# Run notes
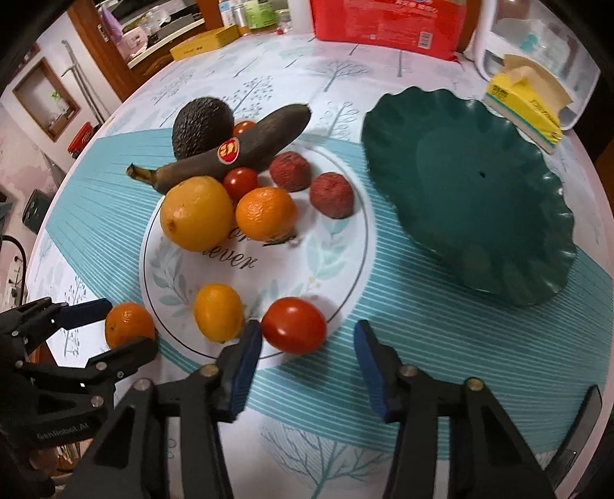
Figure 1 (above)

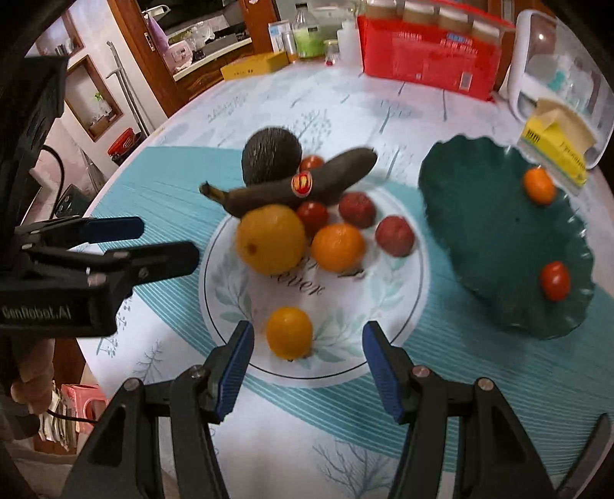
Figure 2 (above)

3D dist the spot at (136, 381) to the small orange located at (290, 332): 9.7 cm
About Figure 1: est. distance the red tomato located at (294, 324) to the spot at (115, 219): 24.1 cm
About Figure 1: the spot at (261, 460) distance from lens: 11.5 cm
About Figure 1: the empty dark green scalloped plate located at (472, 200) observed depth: 15.4 cm
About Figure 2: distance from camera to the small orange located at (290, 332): 14.3 cm
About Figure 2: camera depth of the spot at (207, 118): 38.1 cm
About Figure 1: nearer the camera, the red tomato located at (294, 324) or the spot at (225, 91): the red tomato located at (294, 324)
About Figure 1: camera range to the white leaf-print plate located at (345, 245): 15.8 cm
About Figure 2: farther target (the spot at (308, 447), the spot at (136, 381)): the spot at (308, 447)
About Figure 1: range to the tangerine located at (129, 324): 12.3 cm
